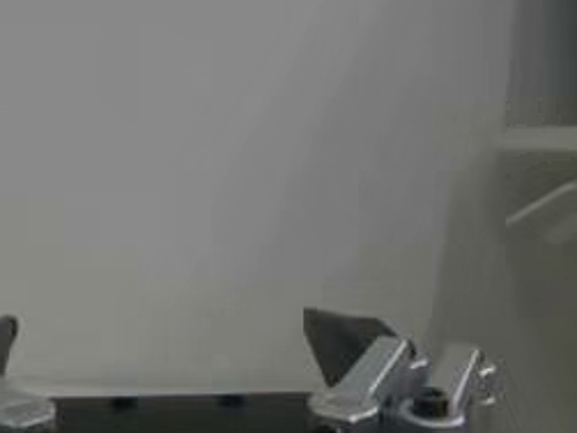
> Farther one, pixel [260, 346] or pixel [28, 38]?
pixel [260, 346]
> What distance is there between pixel [435, 137] and pixel [435, 206]? Report lengths in m.
0.06 meters
> Let me know the depth of pixel [435, 137]. Report lengths in m.
0.63 meters
> Can you measure pixel [444, 185] to pixel [28, 38]? Report lengths in m.
0.35 meters
> I want to know how far pixel [444, 185] is from the camera. Report lengths in m.
0.64 meters
> Depth reading at pixel [233, 123]? Report lengths in m.
0.58 meters
> How far does pixel [435, 206] lie from the point of view of this shot? Report lengths in m.
0.64 meters
